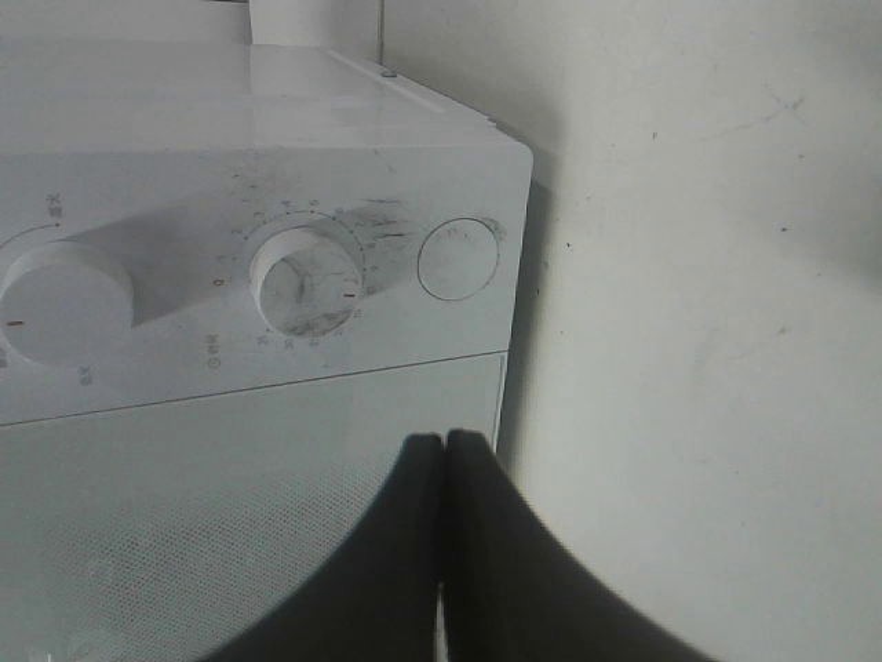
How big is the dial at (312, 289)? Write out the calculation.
Actual span ≈ 3.8 cm
Opposite edges: (255, 255), (350, 312)
Apparent span = √((350 − 255)² + (312 − 255)²) = 111 px
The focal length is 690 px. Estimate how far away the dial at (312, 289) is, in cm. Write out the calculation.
Depth = focal length × actual span / apparent span = 690 × 3.8 / 111 = 23.6 cm
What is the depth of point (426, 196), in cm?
25.7
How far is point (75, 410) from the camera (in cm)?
24.2
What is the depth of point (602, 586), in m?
0.074
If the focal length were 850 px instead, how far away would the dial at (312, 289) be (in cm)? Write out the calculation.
Depth = focal length × actual span / apparent span = 850 × 3.8 / 111 = 29.1 cm
